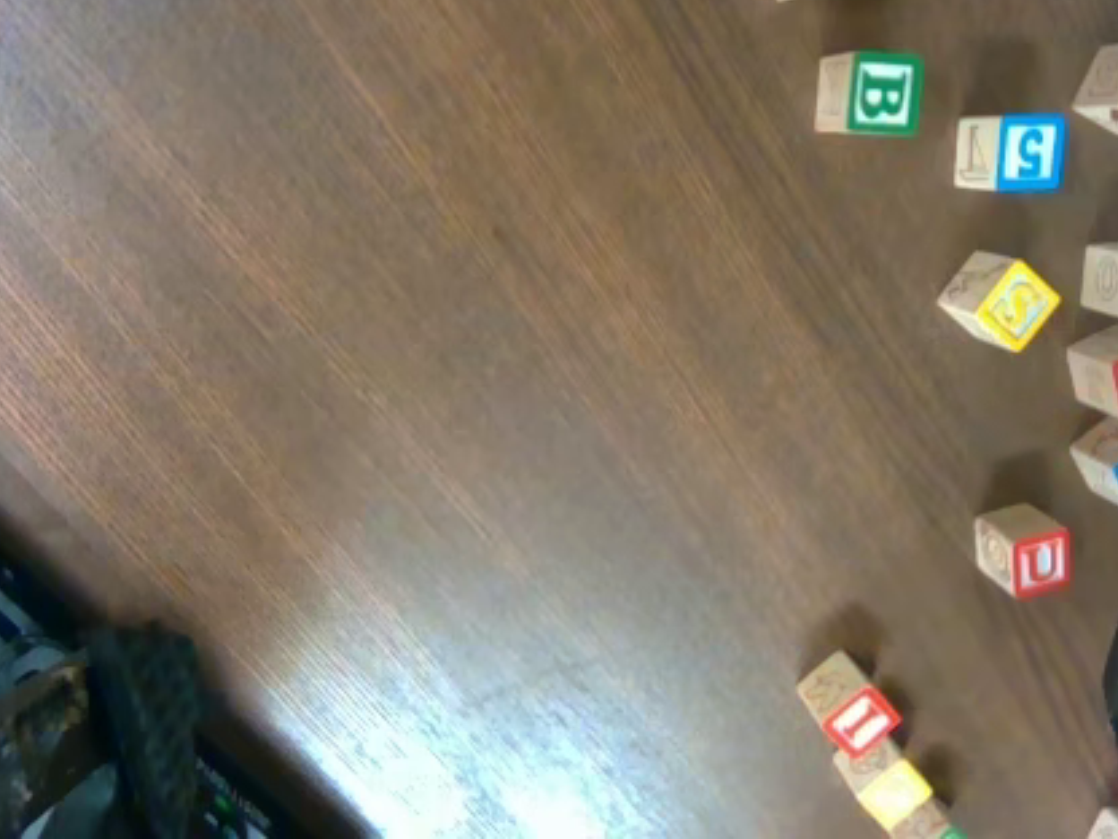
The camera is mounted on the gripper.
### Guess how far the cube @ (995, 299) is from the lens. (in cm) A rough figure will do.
around 37 cm

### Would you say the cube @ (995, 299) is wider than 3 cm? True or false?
true

